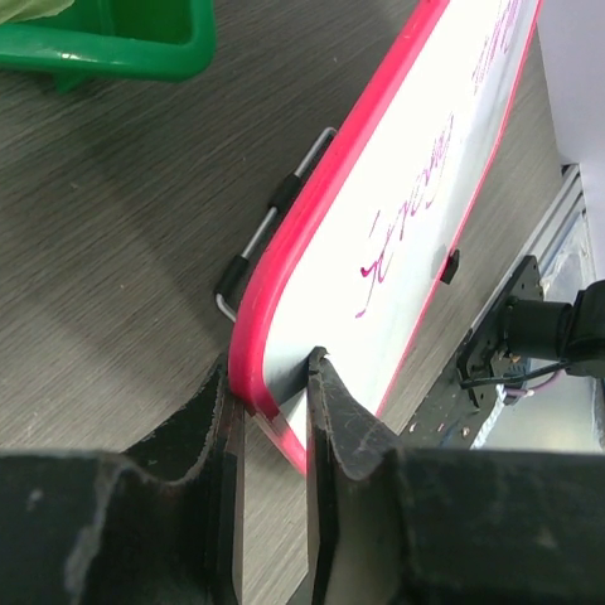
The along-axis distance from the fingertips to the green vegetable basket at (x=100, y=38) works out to 10 cm.
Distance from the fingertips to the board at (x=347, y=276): 3 cm.
